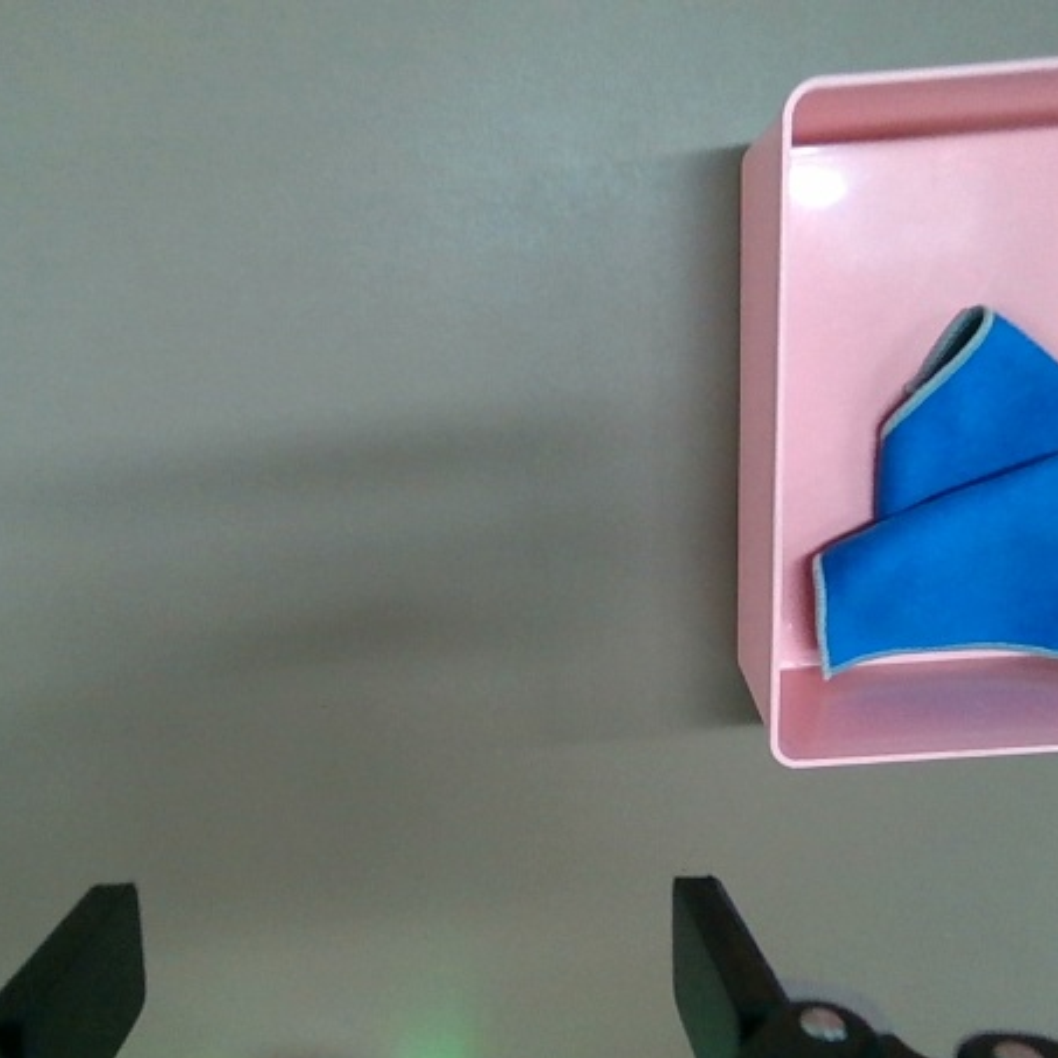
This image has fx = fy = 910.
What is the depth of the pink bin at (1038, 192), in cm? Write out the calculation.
Physical size ~ 32.3 cm
Opposite edges: (975, 66), (975, 753)
Apparent size = 753 - 66 = 687 px
Distance = focal length * physical size / apparent size = 910 * 32.3 / 687 = 42.8 cm
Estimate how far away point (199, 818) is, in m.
0.59
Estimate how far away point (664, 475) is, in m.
0.52
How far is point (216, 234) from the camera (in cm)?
48.8
